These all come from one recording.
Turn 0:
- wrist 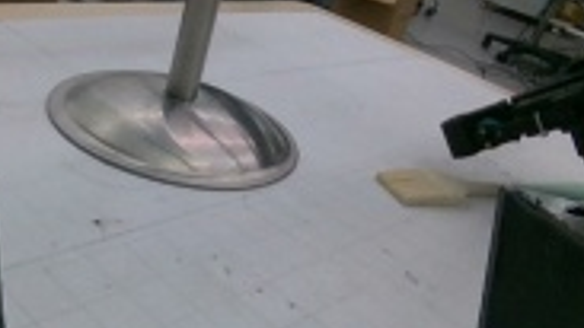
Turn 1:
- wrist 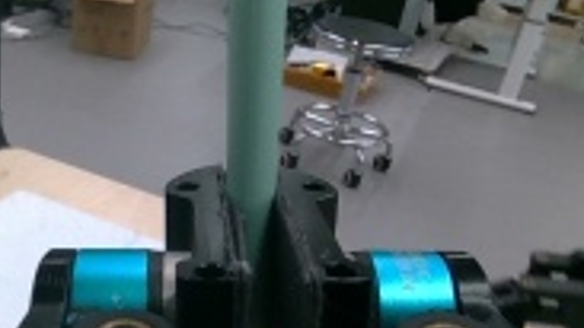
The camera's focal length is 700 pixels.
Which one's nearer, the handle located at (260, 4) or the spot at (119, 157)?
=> handle located at (260, 4)
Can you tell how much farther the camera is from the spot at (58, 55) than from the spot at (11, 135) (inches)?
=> 29.5
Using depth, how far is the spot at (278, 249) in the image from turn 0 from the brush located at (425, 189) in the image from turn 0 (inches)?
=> 5.4
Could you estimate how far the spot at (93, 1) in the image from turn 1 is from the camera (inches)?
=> 111.1
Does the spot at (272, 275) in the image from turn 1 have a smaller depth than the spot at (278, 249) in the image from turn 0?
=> yes
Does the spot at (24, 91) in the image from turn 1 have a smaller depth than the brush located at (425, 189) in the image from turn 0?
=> no
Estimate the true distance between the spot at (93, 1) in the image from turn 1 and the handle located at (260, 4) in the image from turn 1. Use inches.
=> 115.4
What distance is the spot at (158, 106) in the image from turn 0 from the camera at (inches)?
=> 15.5
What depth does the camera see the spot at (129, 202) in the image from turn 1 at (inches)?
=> 25.4
